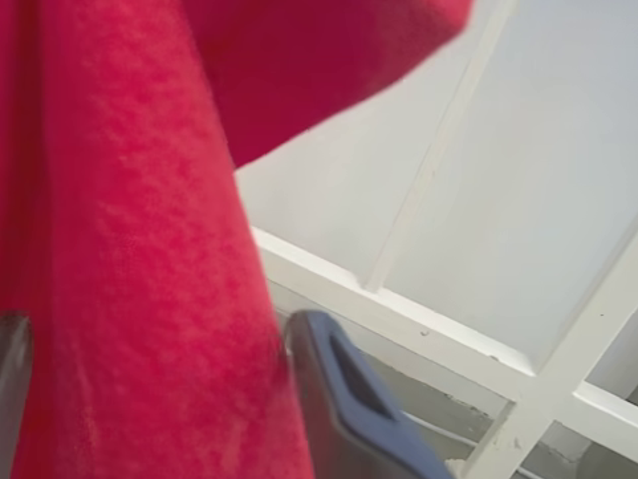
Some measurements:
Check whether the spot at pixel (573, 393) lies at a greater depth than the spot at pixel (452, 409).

No

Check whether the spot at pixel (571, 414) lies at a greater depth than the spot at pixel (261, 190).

No

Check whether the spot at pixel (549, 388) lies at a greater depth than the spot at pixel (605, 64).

No

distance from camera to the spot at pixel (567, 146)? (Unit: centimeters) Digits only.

90.7

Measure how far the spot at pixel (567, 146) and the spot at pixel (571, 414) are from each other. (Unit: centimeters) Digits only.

34.2

